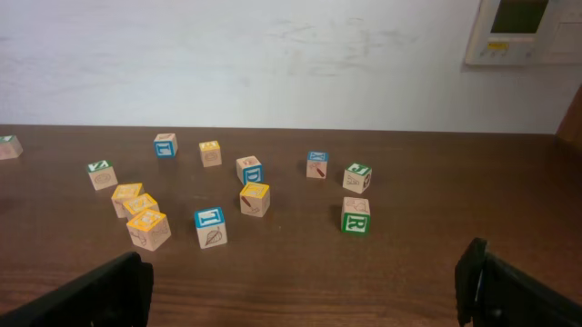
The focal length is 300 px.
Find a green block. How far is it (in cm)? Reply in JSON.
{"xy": [356, 221], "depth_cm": 34.2}
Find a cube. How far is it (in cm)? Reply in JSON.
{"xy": [255, 193], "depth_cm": 36.6}
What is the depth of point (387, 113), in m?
0.62
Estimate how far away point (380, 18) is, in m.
0.53
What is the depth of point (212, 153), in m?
0.48
